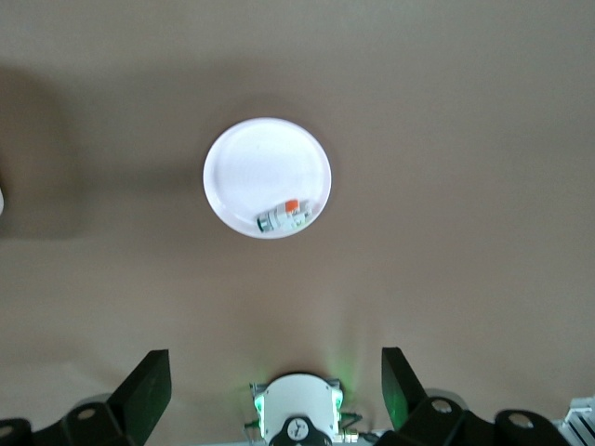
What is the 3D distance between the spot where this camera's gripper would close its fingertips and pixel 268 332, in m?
0.54

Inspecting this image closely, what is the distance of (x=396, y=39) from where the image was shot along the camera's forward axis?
1.493ft

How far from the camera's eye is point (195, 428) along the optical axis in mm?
819

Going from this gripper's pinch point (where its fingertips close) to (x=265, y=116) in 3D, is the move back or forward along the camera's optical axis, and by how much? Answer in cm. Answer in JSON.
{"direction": "forward", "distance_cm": 33.1}

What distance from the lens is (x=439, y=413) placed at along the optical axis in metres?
0.10

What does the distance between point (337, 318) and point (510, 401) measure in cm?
49.5

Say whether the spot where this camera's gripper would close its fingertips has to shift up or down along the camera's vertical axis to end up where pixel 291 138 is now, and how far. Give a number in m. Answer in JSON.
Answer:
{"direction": "up", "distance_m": 0.180}

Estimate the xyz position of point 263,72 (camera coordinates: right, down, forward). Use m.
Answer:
(-0.047, -0.199, 0.468)

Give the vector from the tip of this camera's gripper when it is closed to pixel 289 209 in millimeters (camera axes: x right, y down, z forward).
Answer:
(-4, -82, 374)

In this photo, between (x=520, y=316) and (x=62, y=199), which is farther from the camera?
(x=520, y=316)

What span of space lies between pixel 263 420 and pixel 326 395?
0.443 ft

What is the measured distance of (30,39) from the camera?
43.9cm

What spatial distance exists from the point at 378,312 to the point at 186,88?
19.55 inches

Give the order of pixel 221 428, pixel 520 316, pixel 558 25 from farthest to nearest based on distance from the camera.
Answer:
pixel 221 428 > pixel 520 316 > pixel 558 25

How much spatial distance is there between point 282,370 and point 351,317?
19.2 cm

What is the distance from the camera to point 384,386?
0.470ft

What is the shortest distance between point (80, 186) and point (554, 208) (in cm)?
74.4

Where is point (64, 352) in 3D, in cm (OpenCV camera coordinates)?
(-45.2, 24.7, 68.6)

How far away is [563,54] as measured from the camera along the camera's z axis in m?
0.47

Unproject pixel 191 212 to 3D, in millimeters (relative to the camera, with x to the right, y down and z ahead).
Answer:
(-166, -19, 558)

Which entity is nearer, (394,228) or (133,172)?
(133,172)

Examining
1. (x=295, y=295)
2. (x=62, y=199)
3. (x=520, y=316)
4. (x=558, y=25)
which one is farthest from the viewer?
(x=520, y=316)

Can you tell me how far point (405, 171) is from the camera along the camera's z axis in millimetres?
541

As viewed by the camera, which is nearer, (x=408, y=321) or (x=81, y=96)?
(x=81, y=96)

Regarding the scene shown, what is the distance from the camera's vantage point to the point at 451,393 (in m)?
0.79

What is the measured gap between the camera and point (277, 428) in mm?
668

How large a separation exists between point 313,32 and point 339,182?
207mm
